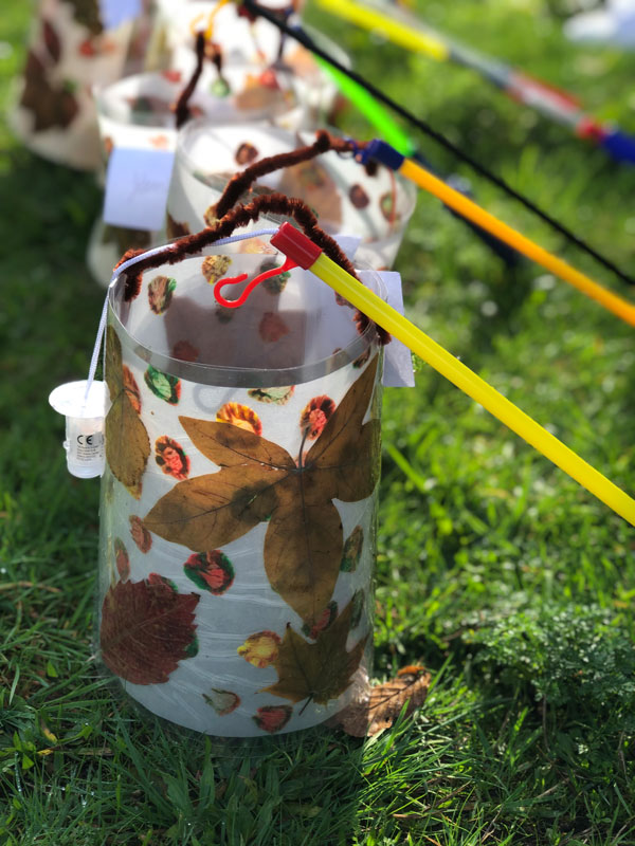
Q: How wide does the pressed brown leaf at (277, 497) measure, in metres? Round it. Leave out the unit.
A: 0.11
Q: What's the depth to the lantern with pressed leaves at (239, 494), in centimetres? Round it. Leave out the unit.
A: 71
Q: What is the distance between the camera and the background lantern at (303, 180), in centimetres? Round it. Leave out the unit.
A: 95
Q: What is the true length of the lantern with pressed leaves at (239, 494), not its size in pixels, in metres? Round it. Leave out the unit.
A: 0.25
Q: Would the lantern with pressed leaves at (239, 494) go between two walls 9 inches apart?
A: yes
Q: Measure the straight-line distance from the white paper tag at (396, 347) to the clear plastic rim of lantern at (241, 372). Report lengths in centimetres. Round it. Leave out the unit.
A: 11
